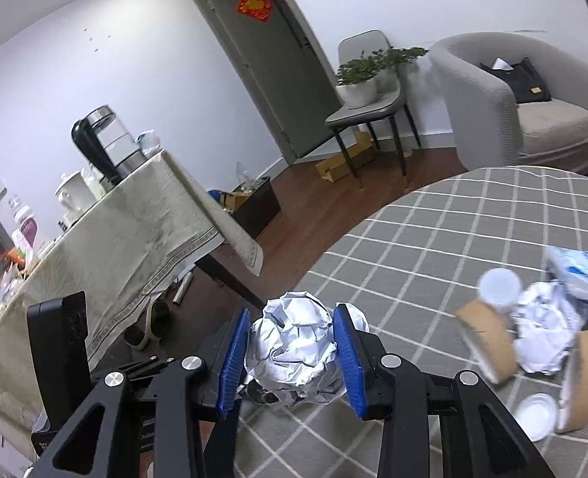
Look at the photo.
1. Need the farther of the cloth-covered side table at (117,236) and the crumpled silver foil ball at (294,354) from the camera.
The cloth-covered side table lies farther out.
2. How far away does the white cup at (501,286) sit from the point where this was shot? Answer in m.
About 0.162 m.
3. Which is at a greater distance from the camera, the spot at (333,176) or the plant at (370,96)?
My answer is the spot at (333,176).
4. Along the viewing direction, how far away is the spot at (106,211)? Answer in m.
It's about 0.517 m away.
